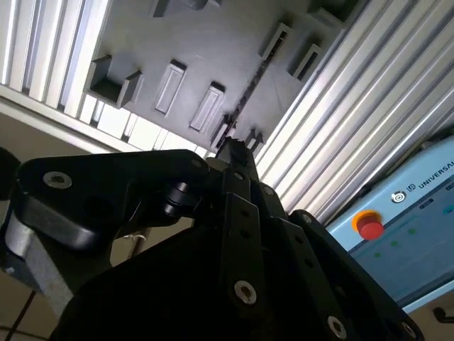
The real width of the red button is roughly 2.8 cm.
